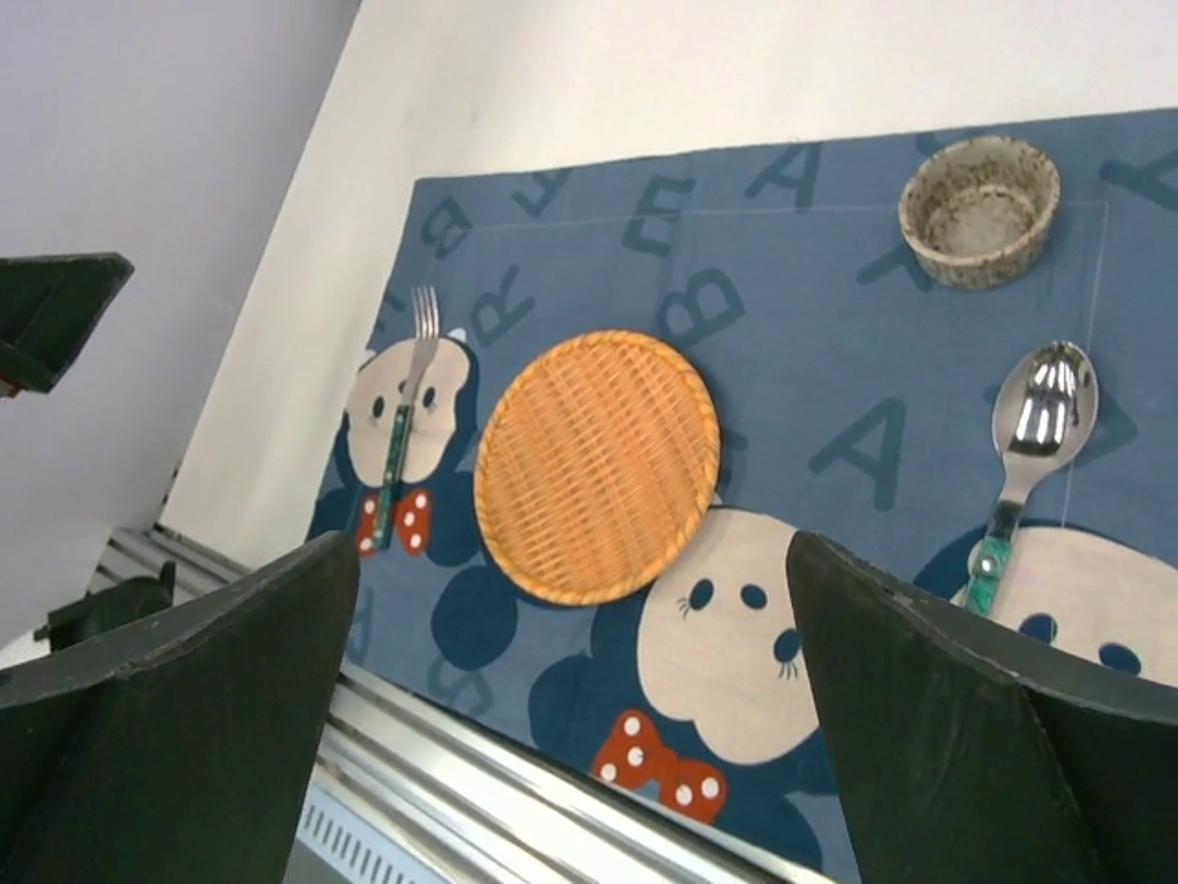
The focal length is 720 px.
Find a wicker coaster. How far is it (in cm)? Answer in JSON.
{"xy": [599, 450], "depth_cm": 47.6}
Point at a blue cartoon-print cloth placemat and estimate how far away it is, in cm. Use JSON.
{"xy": [853, 372], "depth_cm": 40.7}
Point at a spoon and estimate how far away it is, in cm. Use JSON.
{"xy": [1050, 400], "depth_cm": 33.7}
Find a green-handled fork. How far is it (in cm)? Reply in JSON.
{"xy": [427, 321], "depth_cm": 60.5}
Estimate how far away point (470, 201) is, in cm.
62.1
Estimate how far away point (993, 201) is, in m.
0.390
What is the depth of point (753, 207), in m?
0.472
